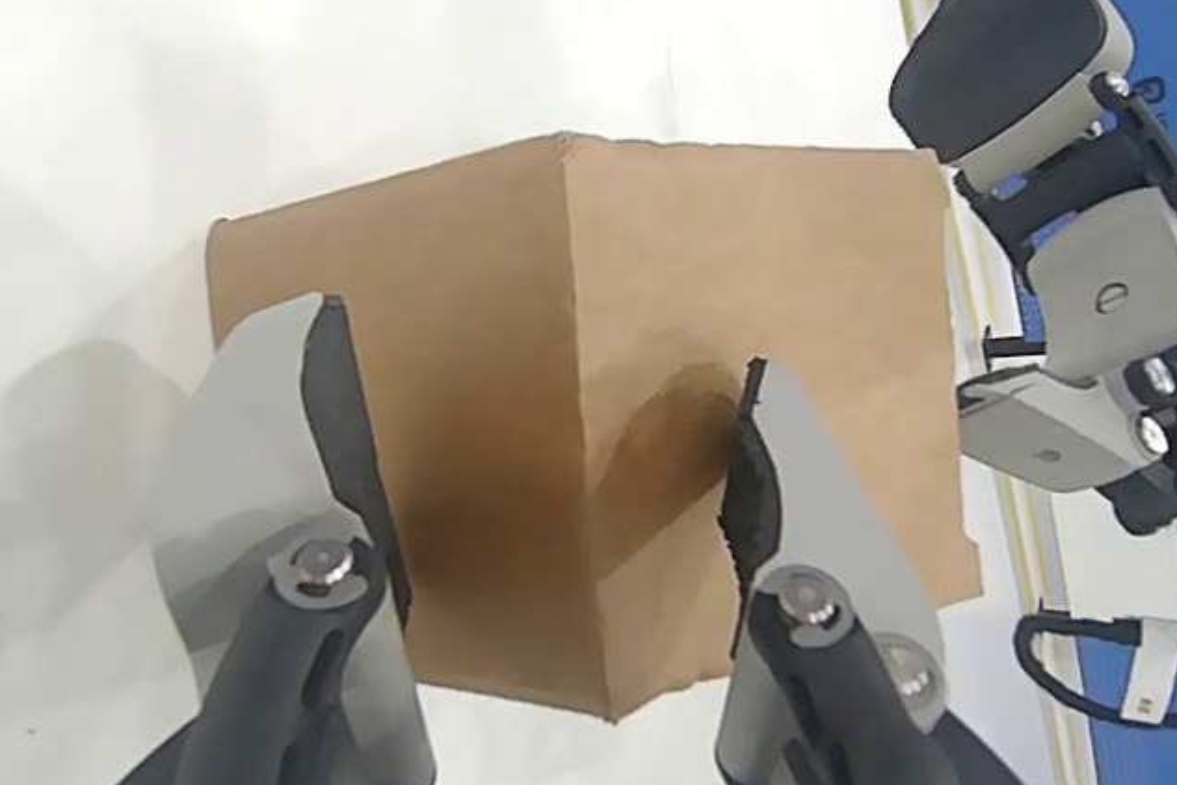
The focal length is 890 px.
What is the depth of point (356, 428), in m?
0.110
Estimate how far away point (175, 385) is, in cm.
15.8
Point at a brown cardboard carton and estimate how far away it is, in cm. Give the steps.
Position in the image: (560, 309)
Endpoints: (547, 139), (691, 682)
Span in pixels = √((691 - 547)² + (682 - 139)²) = 562 px
Physical span ≈ 7.9 cm
Distance from the camera = focal length × physical span / span in pixels = 890 × 7.9 / 562 = 12.5 cm
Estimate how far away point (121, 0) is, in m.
0.150
